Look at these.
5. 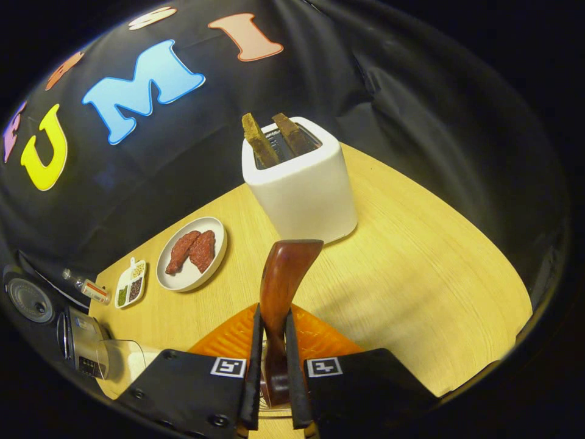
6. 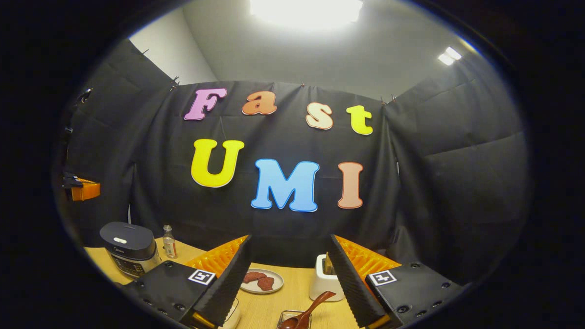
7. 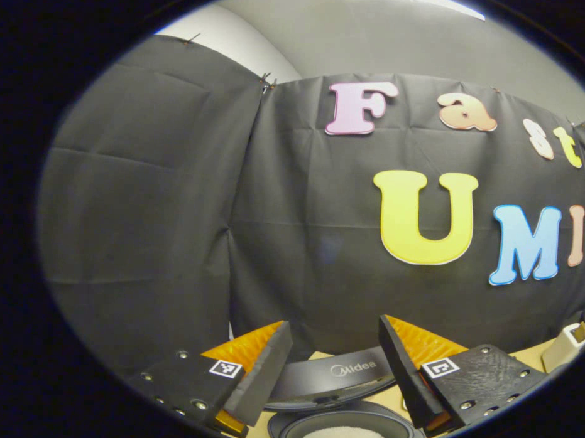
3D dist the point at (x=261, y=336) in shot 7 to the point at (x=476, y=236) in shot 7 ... 67 cm
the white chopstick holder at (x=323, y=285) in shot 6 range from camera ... 34 cm
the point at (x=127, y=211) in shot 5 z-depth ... 49 cm
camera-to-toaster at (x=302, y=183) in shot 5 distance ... 20 cm
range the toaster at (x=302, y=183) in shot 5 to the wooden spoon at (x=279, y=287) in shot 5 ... 13 cm
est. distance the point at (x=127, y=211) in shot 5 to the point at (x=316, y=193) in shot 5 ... 65 cm
